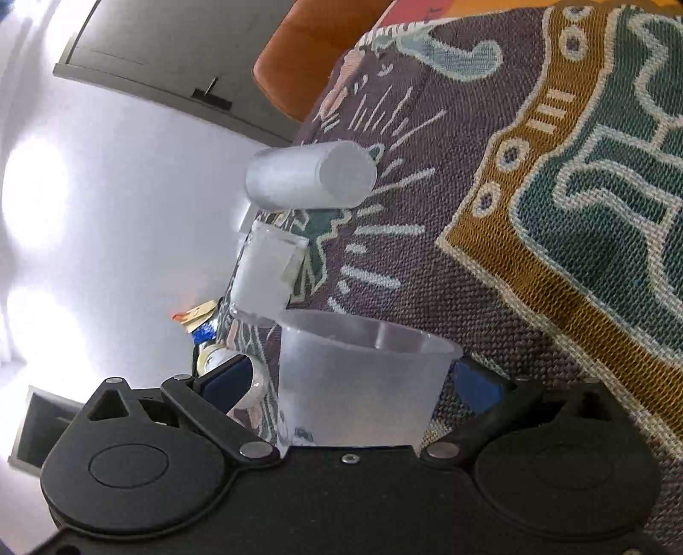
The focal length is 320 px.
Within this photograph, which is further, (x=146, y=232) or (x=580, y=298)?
(x=146, y=232)

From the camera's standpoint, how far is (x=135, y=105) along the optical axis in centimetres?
117.3

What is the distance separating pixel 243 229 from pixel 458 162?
1716mm

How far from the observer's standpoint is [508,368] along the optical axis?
4.77 inches

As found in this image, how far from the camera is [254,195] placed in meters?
0.35

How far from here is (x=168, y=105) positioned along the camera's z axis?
124.6cm

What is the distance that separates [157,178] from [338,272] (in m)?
1.66

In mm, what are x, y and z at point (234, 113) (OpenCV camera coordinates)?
(-595, -869, 1398)

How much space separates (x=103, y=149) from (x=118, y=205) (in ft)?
1.11

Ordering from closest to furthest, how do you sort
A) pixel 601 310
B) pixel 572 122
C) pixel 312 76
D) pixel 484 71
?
pixel 601 310, pixel 572 122, pixel 484 71, pixel 312 76

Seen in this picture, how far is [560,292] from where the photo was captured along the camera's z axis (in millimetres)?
108

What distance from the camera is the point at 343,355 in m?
0.11

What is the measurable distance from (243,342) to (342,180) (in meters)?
0.29

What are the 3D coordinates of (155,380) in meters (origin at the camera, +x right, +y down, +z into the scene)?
(-1.543, 0.768, 2.097)

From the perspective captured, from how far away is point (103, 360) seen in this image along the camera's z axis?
6.030 ft

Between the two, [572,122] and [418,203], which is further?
[418,203]

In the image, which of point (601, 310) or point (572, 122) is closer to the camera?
point (601, 310)

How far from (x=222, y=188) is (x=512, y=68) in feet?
5.58

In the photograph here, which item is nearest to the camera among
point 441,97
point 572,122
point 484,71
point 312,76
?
point 572,122

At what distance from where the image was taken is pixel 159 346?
1958 mm

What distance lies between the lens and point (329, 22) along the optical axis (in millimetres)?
596

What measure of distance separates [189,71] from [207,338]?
5.071ft

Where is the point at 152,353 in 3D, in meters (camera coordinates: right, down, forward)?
(-1.447, 0.513, 1.965)
